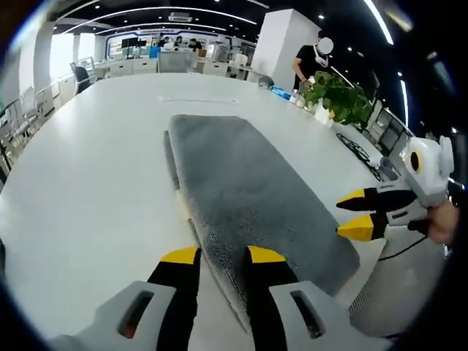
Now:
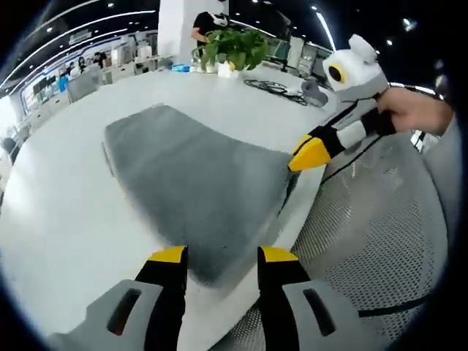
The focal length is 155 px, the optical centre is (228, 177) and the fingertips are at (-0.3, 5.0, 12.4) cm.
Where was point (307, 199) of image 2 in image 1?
[362, 271]
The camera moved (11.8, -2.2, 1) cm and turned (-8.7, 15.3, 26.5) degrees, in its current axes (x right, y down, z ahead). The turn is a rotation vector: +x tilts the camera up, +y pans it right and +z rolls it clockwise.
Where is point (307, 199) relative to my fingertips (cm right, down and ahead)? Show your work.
Match in image 1: (362, 271)
Lens distortion: too large to triangulate
Depth ≈ 20.9 cm
Right of the camera ≈ 11.9 cm
Down from the camera ≈ 3.4 cm
From the fingertips = (right, down, depth) - fingertips = (11.9, 3.4, 20.9) - (-0.3, 5.0, 12.4) = (12.2, -1.6, 8.5) cm
Between the fingers? no
